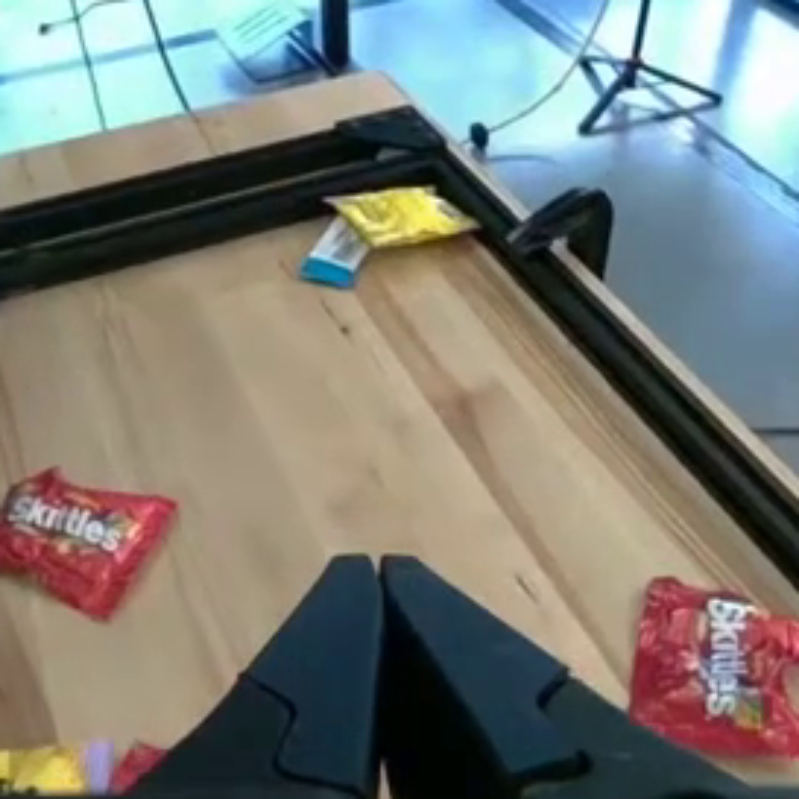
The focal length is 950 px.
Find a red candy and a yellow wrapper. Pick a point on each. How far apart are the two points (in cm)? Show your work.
Red candy: at (74, 537), depth ≈ 44.2 cm
Yellow wrapper: at (39, 771), depth ≈ 36.5 cm
Gap across the image ≈ 8.2 cm
Depth gap = 44.2 - 36.5 = 7.7 cm
Distance = sqrt(gap across the image^2 + depth gap^2) = sqrt(8.2^2 + 7.7^2) = 11.2 cm
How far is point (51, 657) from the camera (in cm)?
41.3
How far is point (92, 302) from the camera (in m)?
0.59
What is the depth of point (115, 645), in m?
0.41
